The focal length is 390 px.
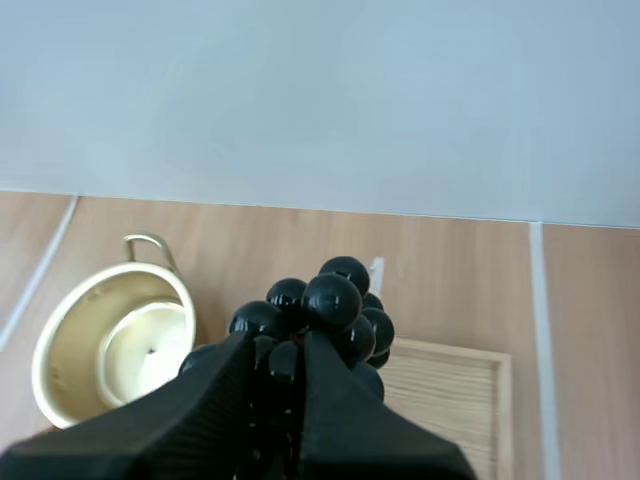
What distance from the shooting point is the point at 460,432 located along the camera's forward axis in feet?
1.105

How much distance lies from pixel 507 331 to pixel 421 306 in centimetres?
8.4

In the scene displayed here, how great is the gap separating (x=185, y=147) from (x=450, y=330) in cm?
33.4

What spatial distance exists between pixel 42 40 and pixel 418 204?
0.376m

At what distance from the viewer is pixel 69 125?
0.416 meters

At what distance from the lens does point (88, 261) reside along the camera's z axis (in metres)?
0.514

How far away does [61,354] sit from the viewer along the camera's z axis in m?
0.383

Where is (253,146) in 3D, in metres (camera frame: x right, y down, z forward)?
(-0.070, -0.098, 0.395)

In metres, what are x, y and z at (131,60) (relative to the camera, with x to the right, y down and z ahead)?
(-0.158, -0.150, 0.317)

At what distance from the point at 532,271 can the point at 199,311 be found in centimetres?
36.5

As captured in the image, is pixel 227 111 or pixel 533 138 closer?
pixel 533 138

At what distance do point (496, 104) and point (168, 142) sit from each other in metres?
0.320

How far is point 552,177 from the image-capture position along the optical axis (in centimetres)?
35.6

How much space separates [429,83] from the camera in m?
0.290

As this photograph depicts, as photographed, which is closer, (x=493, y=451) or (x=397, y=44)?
(x=397, y=44)

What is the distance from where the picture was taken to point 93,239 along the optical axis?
20.84 inches

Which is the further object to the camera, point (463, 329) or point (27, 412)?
point (27, 412)

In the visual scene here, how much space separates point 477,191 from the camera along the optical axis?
1.292ft

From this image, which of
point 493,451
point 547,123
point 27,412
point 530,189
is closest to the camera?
point 547,123

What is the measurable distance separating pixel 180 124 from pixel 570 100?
1.104 ft

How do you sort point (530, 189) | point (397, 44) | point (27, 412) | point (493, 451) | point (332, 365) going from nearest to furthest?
1. point (332, 365)
2. point (397, 44)
3. point (493, 451)
4. point (530, 189)
5. point (27, 412)

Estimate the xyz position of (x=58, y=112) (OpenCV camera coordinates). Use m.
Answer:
(-0.272, -0.134, 0.397)

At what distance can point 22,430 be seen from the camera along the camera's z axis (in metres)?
0.422
